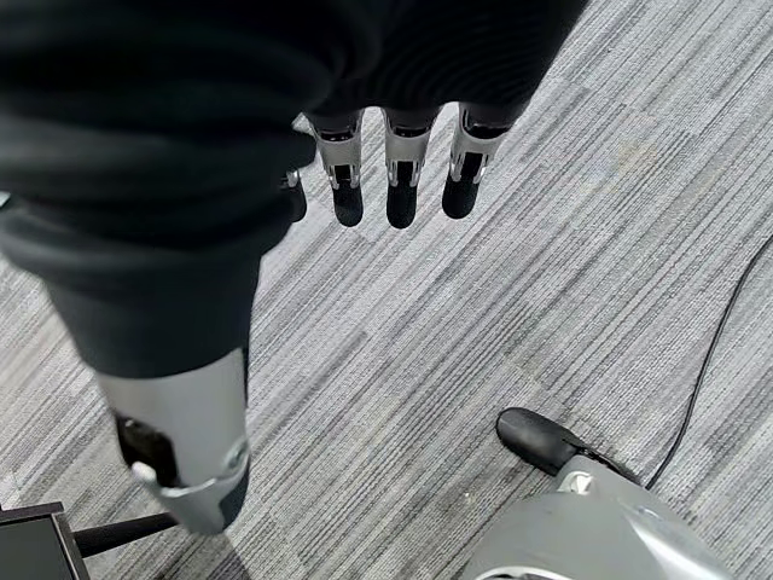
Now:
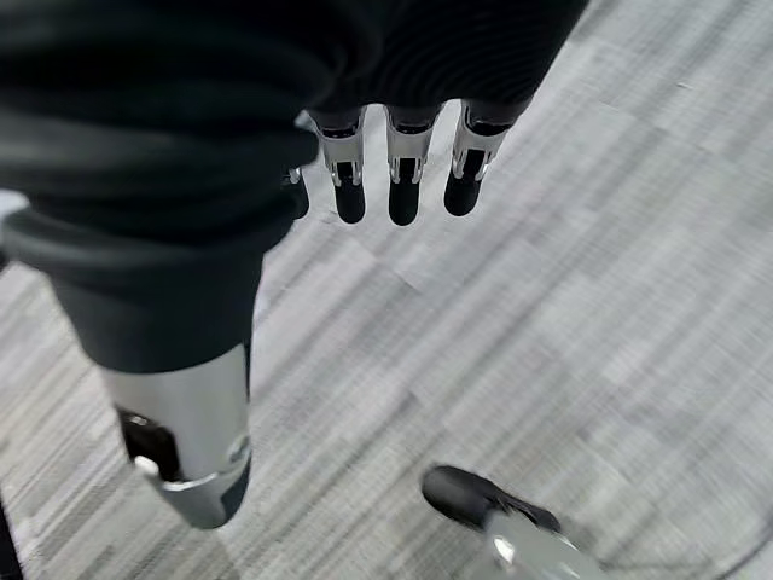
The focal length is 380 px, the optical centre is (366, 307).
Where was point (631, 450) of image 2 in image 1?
[550, 360]
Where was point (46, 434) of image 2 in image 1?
[28, 395]
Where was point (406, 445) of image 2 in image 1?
[357, 373]
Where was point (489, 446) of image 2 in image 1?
[430, 367]
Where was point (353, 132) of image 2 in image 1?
on the gripper
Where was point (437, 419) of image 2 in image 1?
[385, 349]
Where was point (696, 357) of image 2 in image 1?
[606, 276]
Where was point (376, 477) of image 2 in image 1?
[331, 404]
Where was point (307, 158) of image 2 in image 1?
on the gripper
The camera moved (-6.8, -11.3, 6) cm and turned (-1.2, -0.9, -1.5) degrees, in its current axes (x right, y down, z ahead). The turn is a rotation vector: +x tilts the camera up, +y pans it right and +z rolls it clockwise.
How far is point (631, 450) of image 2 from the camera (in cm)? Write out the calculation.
Same point in image 1: (550, 360)
Lens distortion: small
With the camera's turn undone = (550, 360) rotated by (1.2, 0.9, 1.5) degrees = (556, 357)
Shift in y = 357 - 450 = -93 px
Pixels from centre = 357 - 307 = 50 px
Depth = (focal length · move down - pixels from centre · move ahead) / shift = (380 · (-11.3) - 50 · 6) / (-93) = (-4294 - 300) / (-93) = -4594 / (-93) = 49.4 cm
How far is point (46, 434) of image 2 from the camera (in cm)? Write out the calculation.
Same point in image 1: (28, 395)
Lens distortion: small
With the camera's turn undone = (28, 395) rotated by (1.2, 0.9, 1.5) degrees = (38, 377)
Shift in y = 377 - 434 = -57 px
Pixels from centre = 377 - 307 = 70 px
Depth = (focal length · move down - pixels from centre · move ahead) / shift = (380 · (-11.3) - 70 · 6) / (-57) = (-4294 - 420) / (-57) = -4714 / (-57) = 82.7 cm
